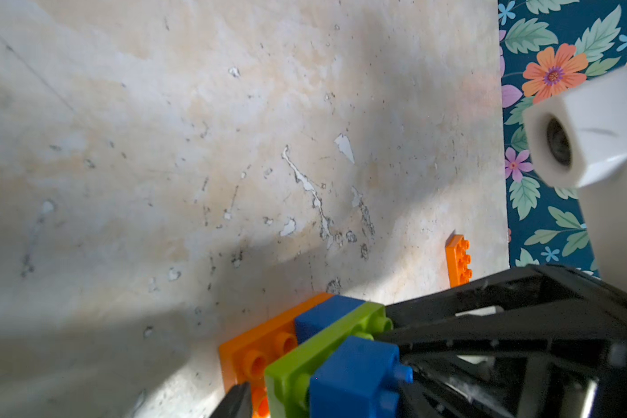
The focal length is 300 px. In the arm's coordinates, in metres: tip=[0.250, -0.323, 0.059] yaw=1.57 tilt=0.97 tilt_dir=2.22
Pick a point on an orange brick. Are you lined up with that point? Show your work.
Orange brick: at (258, 353)
Spot straight below the gripper: (326, 397)
Gap right in the picture ≈ -0.002 m
Gap up in the picture ≈ 0.007 m
Picture right, in the arm's axes = (cos(yaw), sin(yaw)) = (cos(1.57), sin(1.57)) = (0.001, 1.000)
Picture up, in the arm's axes = (-sin(yaw), cos(yaw)) = (-1.000, 0.001)
Move = gap right * picture right + gap up * picture up = -0.002 * (0.001, 1.000) + 0.007 * (-1.000, 0.001) = (-0.007, -0.002) m
Target = tip + move = (0.250, -0.323) + (-0.007, -0.002) = (0.243, -0.325) m
Distance to move = sqrt((-0.007)^2 + (-0.002)^2) = 0.007 m
Lined up (within 0.02 m)? 0.007 < 0.02, so yes
